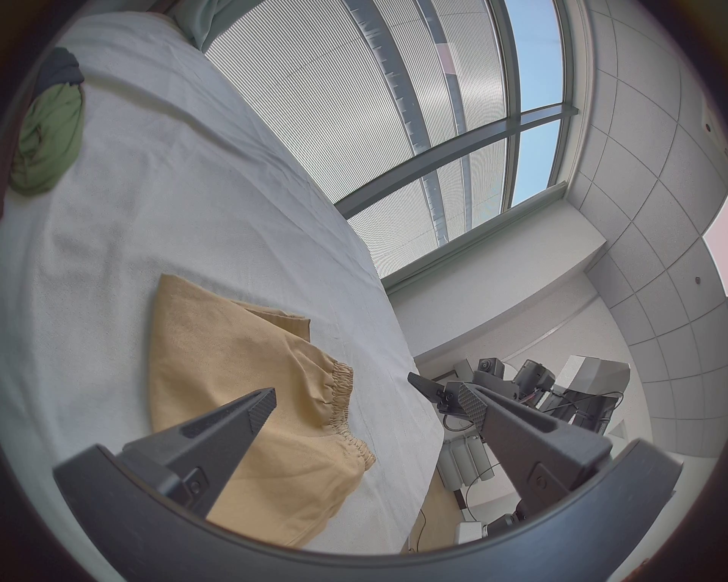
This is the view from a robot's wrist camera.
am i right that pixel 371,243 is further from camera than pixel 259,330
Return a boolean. true
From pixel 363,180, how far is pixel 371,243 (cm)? 56.3 centimeters
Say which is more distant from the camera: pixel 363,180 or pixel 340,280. pixel 363,180
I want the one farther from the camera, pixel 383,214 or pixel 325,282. pixel 383,214
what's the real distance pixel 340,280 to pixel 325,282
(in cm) 11.8 centimeters
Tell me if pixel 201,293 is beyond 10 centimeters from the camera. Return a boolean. true
